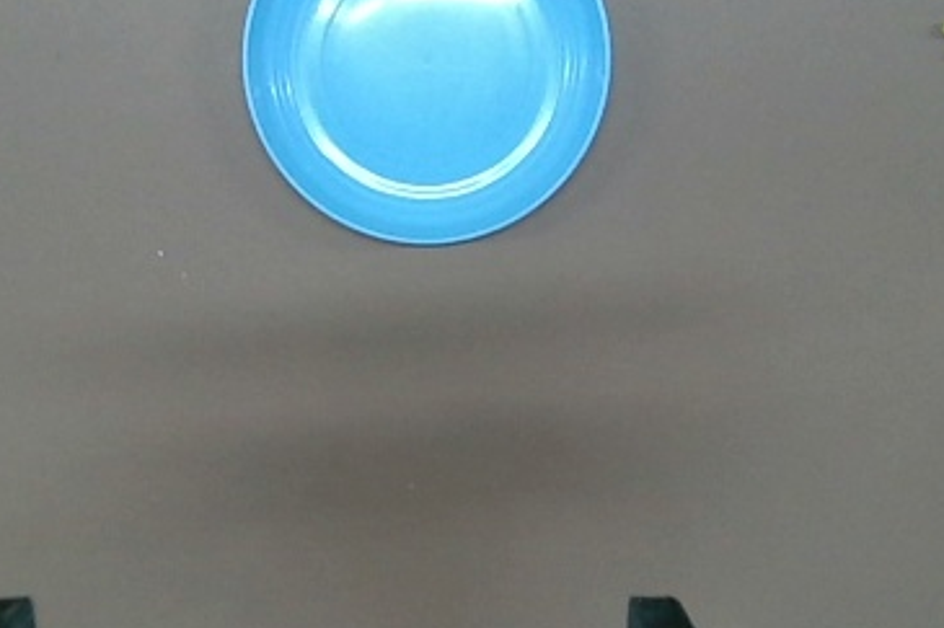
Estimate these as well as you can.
blue plate (x, y): <428, 60>
